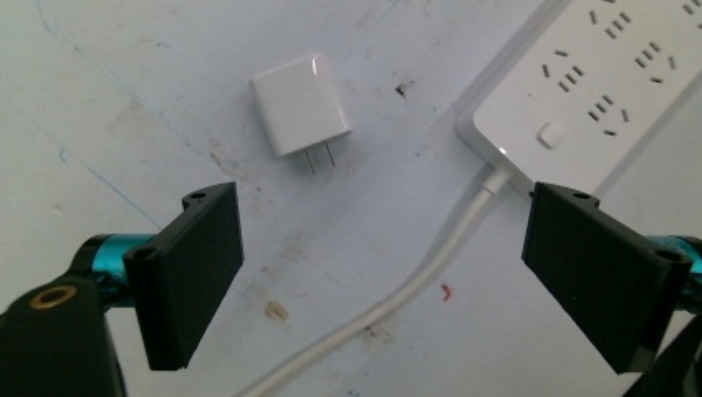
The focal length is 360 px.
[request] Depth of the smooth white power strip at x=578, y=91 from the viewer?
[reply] 209mm.
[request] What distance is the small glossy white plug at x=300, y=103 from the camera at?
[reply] 201mm.
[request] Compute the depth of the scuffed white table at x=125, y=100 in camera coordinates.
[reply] 223mm.
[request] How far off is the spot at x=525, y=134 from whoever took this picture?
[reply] 208mm.
